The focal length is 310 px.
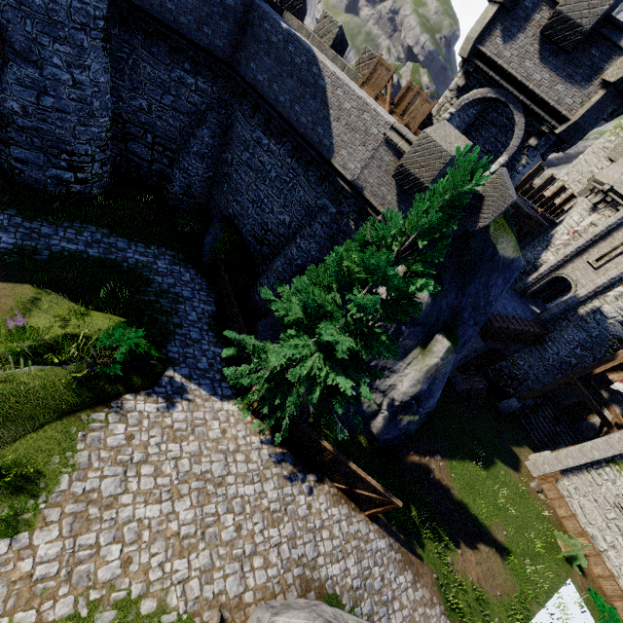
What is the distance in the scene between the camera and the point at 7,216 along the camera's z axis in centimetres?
1280

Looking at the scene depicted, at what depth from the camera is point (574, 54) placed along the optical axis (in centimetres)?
1111

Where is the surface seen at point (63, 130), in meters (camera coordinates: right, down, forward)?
(-10.57, -7.70, 13.29)

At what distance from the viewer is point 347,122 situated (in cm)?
1228

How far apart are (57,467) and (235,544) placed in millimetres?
4814

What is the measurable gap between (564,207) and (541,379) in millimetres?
13563

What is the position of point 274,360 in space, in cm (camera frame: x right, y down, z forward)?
(-109, 143, 908)

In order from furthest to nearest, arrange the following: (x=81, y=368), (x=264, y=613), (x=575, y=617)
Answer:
(x=575, y=617)
(x=81, y=368)
(x=264, y=613)

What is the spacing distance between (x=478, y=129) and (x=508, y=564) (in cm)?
2270

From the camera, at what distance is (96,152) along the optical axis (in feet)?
48.3

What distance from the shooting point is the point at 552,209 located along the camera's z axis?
2425 centimetres

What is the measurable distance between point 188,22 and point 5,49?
6.83 m

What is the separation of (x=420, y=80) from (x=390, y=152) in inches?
2471

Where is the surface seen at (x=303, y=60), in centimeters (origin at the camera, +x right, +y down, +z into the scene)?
(-33, -1006, 1250)

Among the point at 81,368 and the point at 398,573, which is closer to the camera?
the point at 81,368

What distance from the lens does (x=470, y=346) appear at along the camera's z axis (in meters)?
20.2

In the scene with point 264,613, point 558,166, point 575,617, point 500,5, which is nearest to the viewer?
point 264,613

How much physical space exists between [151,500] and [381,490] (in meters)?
7.35

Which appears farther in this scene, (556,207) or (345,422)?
(556,207)

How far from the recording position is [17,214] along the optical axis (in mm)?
13086

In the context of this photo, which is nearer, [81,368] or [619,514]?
[81,368]

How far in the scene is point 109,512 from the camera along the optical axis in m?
7.27

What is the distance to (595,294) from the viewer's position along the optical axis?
2117cm
